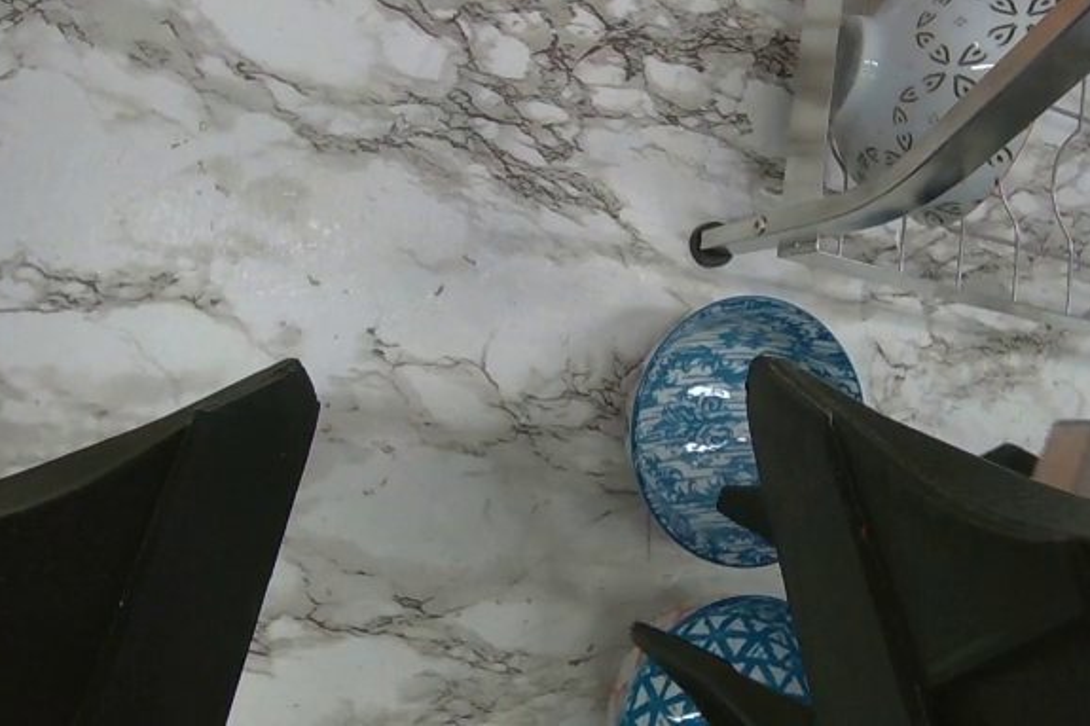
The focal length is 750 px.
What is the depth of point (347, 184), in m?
0.334
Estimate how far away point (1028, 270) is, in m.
0.457
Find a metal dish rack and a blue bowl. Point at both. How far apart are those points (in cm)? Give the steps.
Metal dish rack: pixel (1062, 251), depth ≈ 46.7 cm
Blue bowl: pixel (692, 446), depth ≈ 36.8 cm
Gap in the image plane ≈ 27.2 cm
Depth gap = 46.7 - 36.8 = 9.9 cm
Straight-line distance = √(gap in the image plane² + depth gap²) = √(27.2² + 9.9²) = 28.9 cm
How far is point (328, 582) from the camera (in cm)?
32.2
